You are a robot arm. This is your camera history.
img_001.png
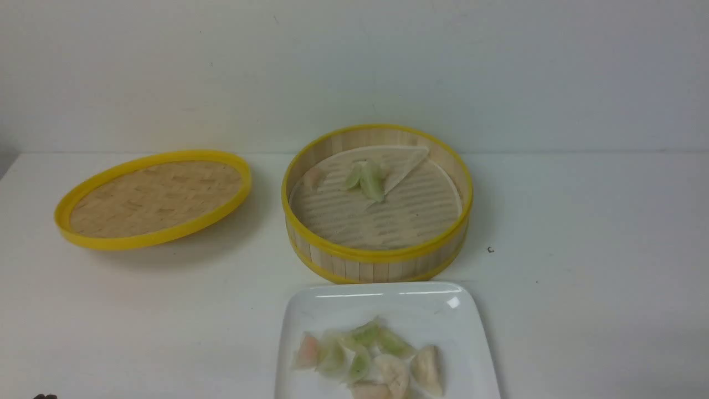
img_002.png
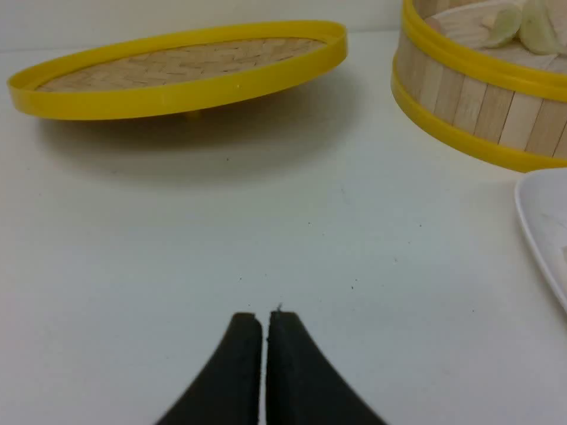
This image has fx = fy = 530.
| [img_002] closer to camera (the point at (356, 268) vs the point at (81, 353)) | point at (81, 353) |
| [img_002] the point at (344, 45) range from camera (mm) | 367 |
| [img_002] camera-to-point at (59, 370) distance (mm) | 250 |
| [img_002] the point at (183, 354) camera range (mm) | 260 |
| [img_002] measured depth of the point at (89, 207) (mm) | 342 |
